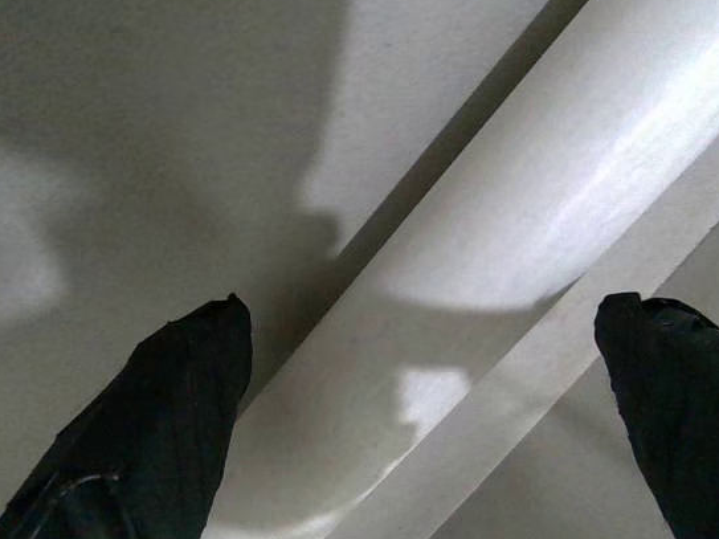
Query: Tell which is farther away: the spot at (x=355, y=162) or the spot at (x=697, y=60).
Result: the spot at (x=355, y=162)
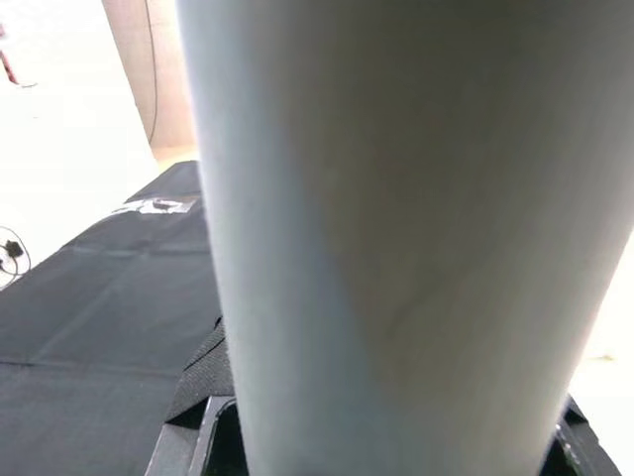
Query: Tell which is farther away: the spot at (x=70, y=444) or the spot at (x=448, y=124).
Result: the spot at (x=70, y=444)
